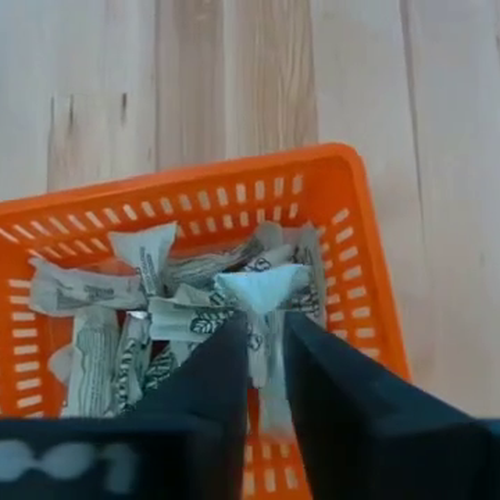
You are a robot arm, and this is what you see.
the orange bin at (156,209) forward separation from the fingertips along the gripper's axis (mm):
65
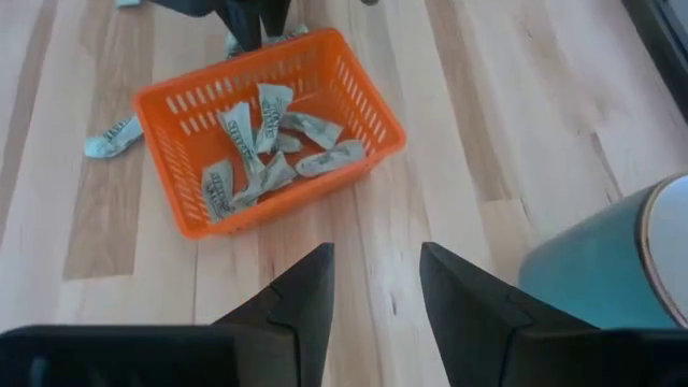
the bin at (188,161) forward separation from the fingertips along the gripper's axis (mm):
160
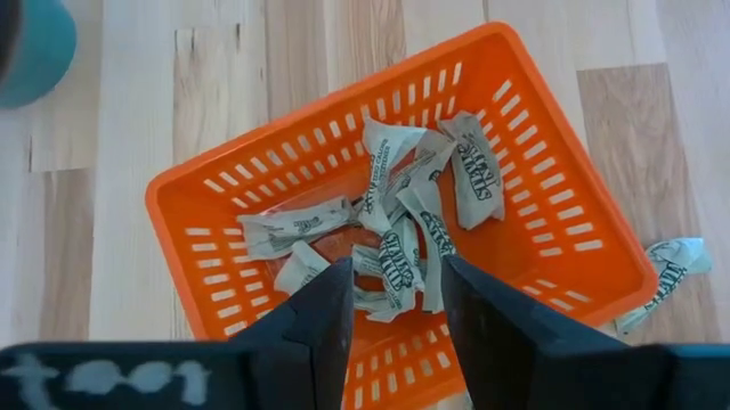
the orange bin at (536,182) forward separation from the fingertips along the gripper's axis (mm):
52
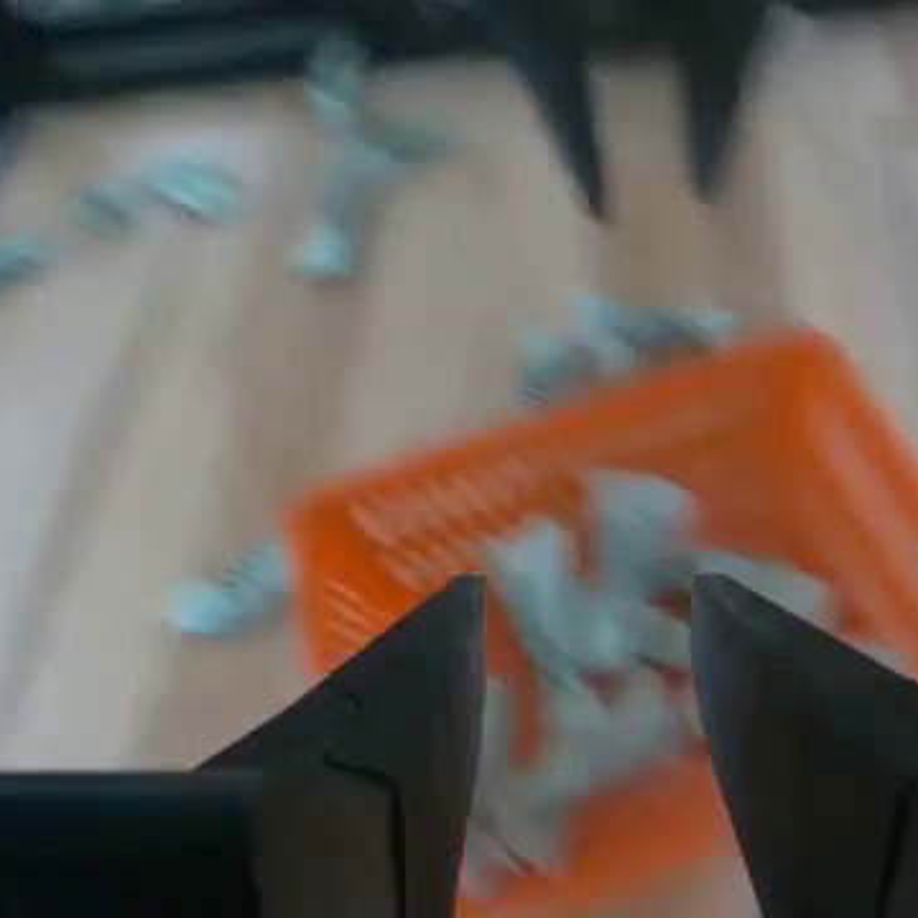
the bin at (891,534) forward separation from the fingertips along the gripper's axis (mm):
92
